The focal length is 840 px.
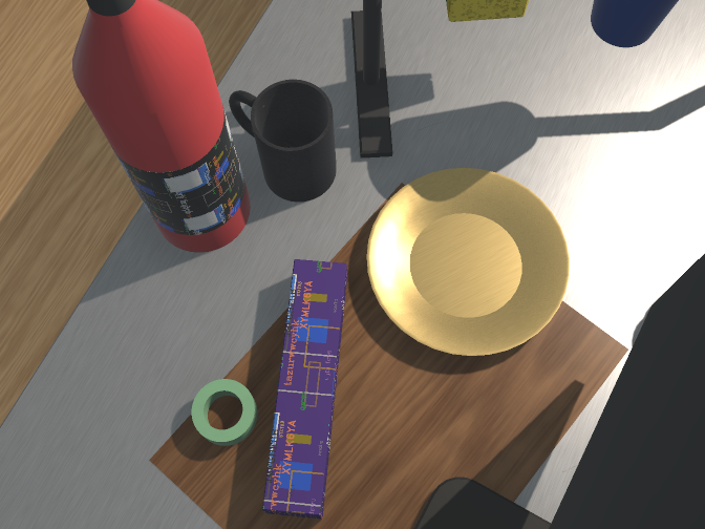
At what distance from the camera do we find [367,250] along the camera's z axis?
726mm

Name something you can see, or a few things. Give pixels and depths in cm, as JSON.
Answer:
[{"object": "mug", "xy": [291, 126], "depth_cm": 76.4}, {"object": "plate", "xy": [468, 261], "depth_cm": 73.7}, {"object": "box", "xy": [306, 390], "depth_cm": 66.6}]

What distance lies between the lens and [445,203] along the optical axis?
75.3 centimetres

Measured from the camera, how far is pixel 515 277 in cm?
73.2

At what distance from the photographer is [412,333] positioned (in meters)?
0.70

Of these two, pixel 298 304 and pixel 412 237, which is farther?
pixel 412 237

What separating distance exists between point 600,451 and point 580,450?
0.14 meters

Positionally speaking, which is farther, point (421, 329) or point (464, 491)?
point (421, 329)

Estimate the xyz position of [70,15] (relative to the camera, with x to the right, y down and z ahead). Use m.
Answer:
(-0.537, -0.475, 1.587)

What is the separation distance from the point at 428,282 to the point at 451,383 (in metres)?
0.09

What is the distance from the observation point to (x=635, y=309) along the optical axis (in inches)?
28.52

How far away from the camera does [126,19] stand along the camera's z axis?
0.49 metres

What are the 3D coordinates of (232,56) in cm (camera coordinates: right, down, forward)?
(-22.3, -38.6, 154.9)

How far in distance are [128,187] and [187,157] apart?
2.962 feet

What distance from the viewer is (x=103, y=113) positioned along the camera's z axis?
539mm

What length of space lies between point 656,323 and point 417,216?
23.8 centimetres

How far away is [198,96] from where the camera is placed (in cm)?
55.2

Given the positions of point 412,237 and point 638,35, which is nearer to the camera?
point 638,35
